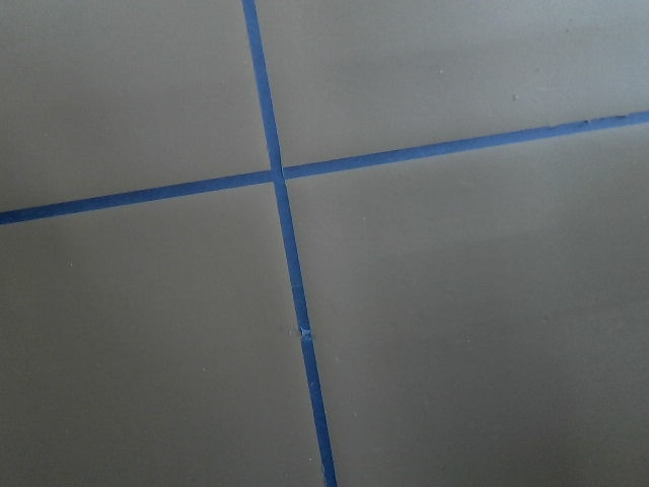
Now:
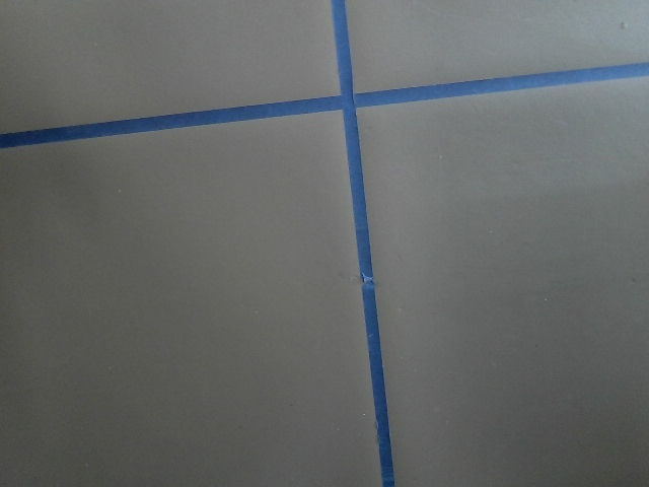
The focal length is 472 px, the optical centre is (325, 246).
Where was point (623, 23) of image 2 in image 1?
[514, 96]
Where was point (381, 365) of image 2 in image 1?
[323, 411]
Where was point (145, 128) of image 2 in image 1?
[94, 207]
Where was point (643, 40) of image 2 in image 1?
[533, 108]
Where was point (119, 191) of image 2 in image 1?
[71, 265]
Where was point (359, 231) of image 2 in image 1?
[295, 289]
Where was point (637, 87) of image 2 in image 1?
[532, 149]
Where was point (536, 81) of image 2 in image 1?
[443, 149]
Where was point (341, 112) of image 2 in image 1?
[272, 184]
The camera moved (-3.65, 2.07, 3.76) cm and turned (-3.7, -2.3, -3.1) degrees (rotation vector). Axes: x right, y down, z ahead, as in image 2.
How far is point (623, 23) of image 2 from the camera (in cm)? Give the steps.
Match in image 1: (514, 96)
Lens distortion: small
Corrected for the turn = (514, 96) rotated by (3.7, 2.3, 3.1) degrees = (550, 70)
Shift in x = 550 - 623 = -73 px
Pixels from centre = 550 - 325 = 225 px
Depth = (focal length * move right - pixels from centre * move ahead) / shift = (472 * (-3.65) - 225 * 3.76) / (-73) = (-1722.8 - 846) / (-73) = -2568.8 / (-73) = 35.2 cm
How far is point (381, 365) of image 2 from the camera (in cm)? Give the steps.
Match in image 1: (323, 411)
Lens distortion: small
Corrected for the turn = (323, 411) rotated by (3.7, 2.3, 3.1) degrees = (334, 378)
Shift in x = 334 - 381 = -47 px
Pixels from centre = 334 - 325 = 9 px
Depth = (focal length * move right - pixels from centre * move ahead) / shift = (472 * (-3.65) - 9 * 3.76) / (-47) = (-1722.8 - 33.84) / (-47) = -1756.64 / (-47) = 37.4 cm
